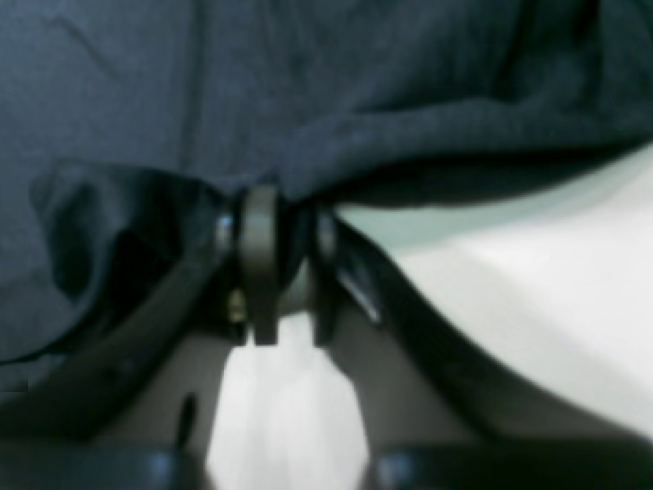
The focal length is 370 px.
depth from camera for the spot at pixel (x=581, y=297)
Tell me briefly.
Looks like 9.2 cm.

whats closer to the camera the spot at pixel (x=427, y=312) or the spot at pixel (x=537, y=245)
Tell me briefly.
The spot at pixel (x=427, y=312) is nearer.

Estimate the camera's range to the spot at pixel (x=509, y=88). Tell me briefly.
Close to 10.1 cm.

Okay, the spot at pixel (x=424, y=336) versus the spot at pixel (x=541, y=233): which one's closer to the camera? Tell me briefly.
The spot at pixel (x=424, y=336), it seems.

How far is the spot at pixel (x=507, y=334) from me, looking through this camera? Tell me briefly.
9.8 cm or so.

